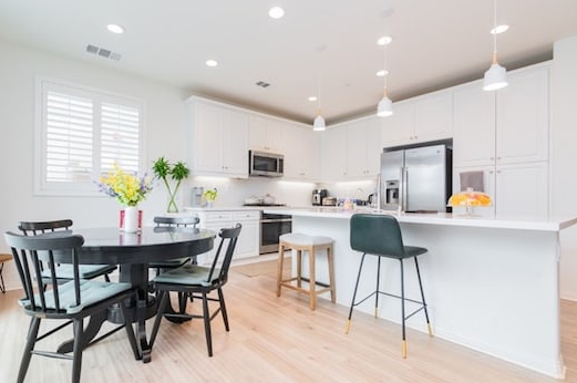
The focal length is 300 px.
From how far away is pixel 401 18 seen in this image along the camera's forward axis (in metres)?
2.92

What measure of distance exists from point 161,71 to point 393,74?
3249 millimetres

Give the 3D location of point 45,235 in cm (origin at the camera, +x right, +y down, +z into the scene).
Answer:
(-171, 31, 200)

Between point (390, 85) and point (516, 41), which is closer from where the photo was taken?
point (516, 41)

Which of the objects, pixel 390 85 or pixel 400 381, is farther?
pixel 390 85

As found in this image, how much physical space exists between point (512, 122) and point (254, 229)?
151 inches

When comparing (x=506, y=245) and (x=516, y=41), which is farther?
(x=516, y=41)

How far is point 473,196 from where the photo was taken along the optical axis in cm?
220

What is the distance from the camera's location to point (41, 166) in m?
3.50

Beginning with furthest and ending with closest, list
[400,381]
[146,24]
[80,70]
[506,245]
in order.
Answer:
[80,70], [146,24], [506,245], [400,381]

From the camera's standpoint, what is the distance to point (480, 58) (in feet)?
12.4

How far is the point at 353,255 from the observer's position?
2980mm

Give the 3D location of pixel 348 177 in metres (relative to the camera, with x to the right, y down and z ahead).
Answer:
(1.18, -0.27, 5.98)

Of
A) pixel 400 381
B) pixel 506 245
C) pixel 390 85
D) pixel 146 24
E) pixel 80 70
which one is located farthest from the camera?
pixel 390 85

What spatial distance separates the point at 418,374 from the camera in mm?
1831

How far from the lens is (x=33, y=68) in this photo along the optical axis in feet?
11.4

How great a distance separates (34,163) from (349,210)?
3.74m

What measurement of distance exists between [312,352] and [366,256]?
1.11 meters

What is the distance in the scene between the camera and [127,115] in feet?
13.7

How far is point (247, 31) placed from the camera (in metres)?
3.15

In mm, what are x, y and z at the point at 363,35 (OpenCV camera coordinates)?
(798, -1660, 3238)

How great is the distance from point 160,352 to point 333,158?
16.4ft

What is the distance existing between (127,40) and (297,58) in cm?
196
